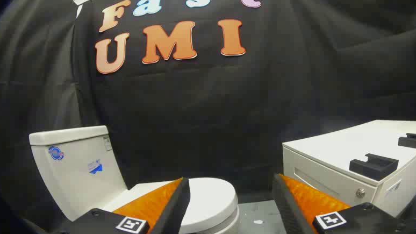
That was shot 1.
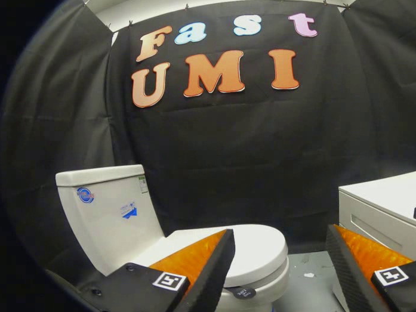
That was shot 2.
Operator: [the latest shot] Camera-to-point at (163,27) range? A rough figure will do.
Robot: About 5 feet.
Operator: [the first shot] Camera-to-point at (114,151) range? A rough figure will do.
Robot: About 5 feet.
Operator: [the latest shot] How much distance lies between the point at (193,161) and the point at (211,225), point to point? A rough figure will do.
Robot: About 2 feet.
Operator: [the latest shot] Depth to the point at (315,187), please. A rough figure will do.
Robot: About 4 feet.
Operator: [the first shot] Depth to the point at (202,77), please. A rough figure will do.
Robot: About 4 feet.
